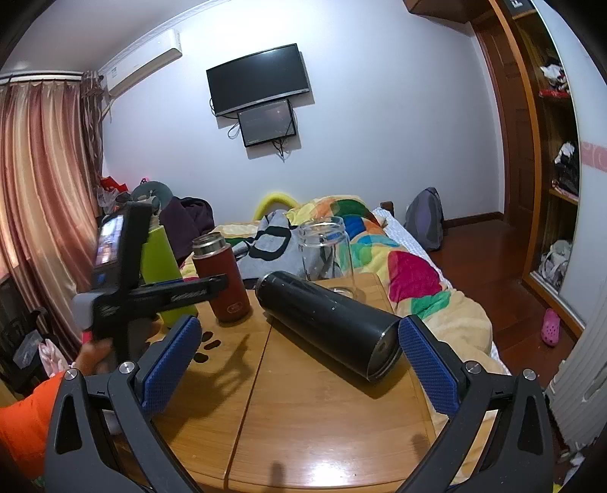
Checking: how far is the black flask seen at x=326, y=322 from pixel x=422, y=99? Answer: They're about 79.2in apart.
Which is closer: pixel x=422, y=99, pixel x=126, y=139? Answer: Pixel x=422, y=99 is in front.
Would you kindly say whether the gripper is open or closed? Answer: The gripper is open.
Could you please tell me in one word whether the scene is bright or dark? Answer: Bright
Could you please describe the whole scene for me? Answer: A wooden table in a bedroom holds a black cylinder lying on its side, a reddish-brown bottle, a clear glass container and a green item, with a gripper in the foreground. Behind the table is a bed with colorful bedding, and two dark screens hang on the pale wall. A person's hand in an orange sleeve is holding a dark device on the left, near striped curtains.
Is the black flask seen at x=326, y=322 nearer to the camera than pixel x=465, y=309, or the other way round? Answer: That would be the black flask seen at x=326, y=322.
